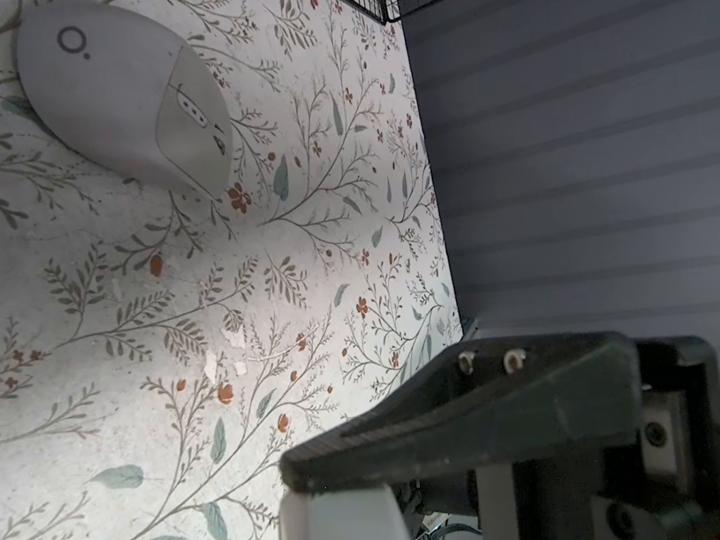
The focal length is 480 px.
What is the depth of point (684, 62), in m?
0.54
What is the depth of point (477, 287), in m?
0.72
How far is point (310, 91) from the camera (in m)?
0.39
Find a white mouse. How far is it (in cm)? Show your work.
Pixel: (124, 94)
Endpoints: (101, 163), (155, 22)
Size in the image = √((155 - 101)² + (163 - 22)²) = 151 px
Actual size ≈ 6.4 cm
Distance = focal length × actual size / size in the image = 480 × 6.4 / 151 = 20.3 cm
